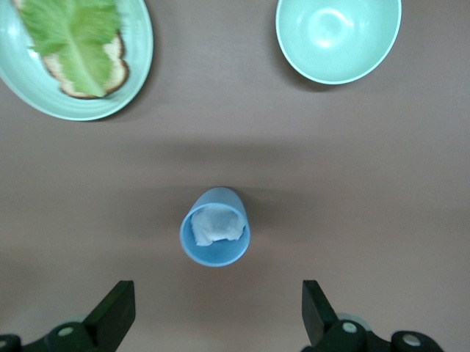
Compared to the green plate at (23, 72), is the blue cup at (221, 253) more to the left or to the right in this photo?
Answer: right
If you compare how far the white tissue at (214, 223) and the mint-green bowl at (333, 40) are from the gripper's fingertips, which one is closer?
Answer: the white tissue
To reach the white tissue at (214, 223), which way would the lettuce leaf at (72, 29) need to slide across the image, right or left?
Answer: right
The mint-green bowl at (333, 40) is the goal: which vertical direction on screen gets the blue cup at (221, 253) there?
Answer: up
